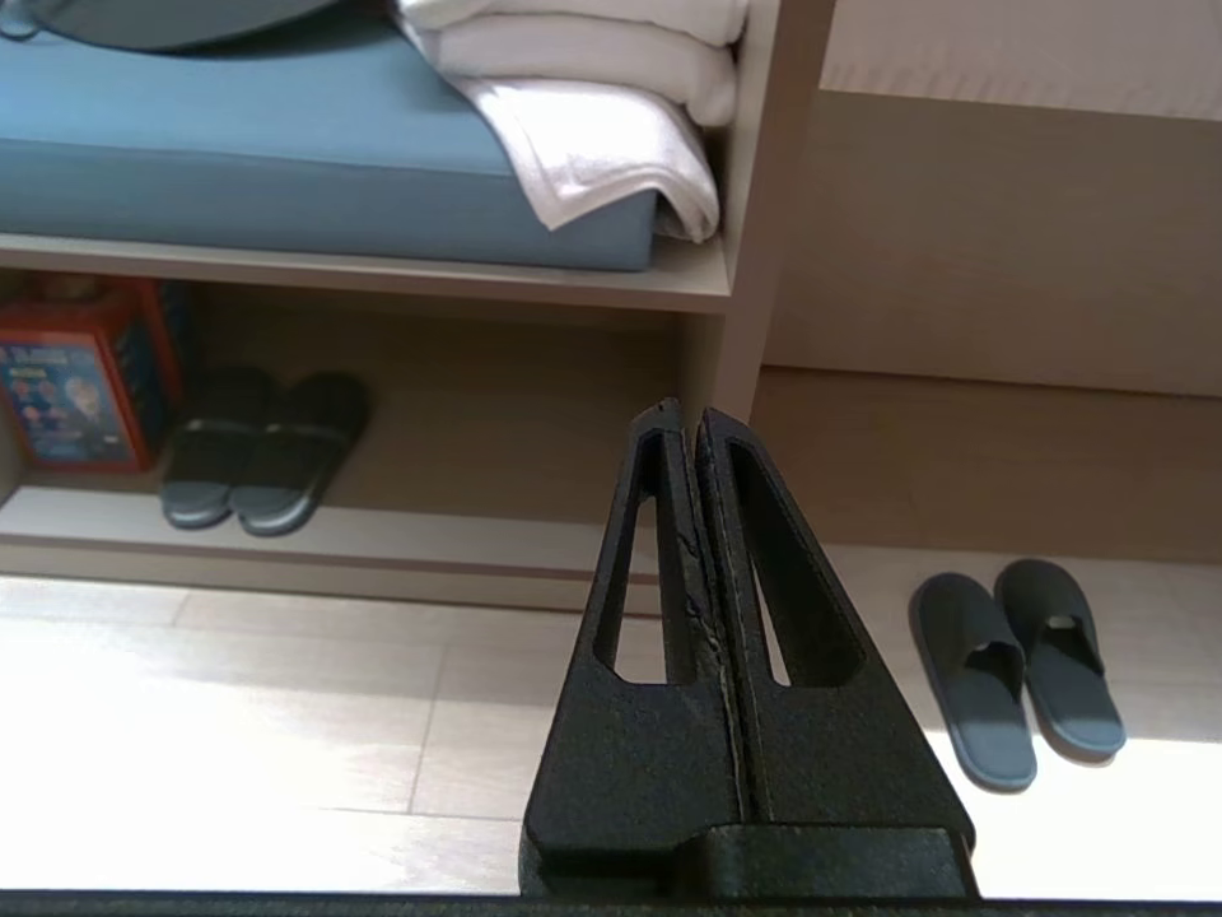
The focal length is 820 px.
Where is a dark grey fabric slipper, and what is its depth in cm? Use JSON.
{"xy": [971, 653], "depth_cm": 89.3}
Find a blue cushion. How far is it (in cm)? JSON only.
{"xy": [293, 142], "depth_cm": 66.0}
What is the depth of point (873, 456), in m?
1.191
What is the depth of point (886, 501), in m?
1.126
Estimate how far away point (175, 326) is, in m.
1.030
